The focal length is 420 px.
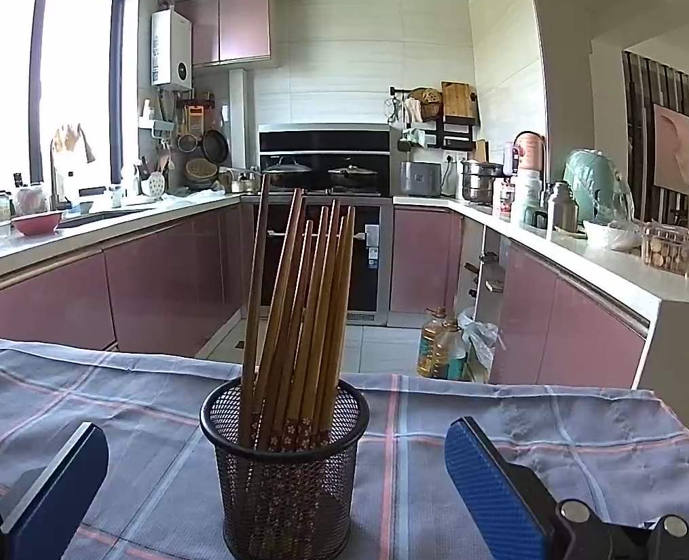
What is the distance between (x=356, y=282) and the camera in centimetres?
247.9

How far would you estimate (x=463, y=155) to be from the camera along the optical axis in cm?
272.6

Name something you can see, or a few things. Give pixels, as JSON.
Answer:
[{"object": "black wire-mesh cylindrical holder", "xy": [284, 478]}]

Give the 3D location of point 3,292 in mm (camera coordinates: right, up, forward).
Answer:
(-727, -13, 678)

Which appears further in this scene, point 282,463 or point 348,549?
point 348,549

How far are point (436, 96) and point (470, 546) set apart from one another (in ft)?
9.319

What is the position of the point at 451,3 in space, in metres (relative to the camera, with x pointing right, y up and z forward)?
(0.858, 1.997, 2.476)

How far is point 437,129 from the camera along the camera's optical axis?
105.84 inches

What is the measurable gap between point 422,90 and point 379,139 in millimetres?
481

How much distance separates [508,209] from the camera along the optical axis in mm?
1762

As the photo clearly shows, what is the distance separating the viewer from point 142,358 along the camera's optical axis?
0.425m

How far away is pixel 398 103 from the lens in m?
2.672

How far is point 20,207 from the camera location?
1.199m

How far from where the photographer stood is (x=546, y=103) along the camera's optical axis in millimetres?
1536

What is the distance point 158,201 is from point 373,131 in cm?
143.9

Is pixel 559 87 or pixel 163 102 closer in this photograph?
pixel 559 87

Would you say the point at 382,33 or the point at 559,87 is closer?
the point at 559,87

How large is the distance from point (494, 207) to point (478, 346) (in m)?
0.724
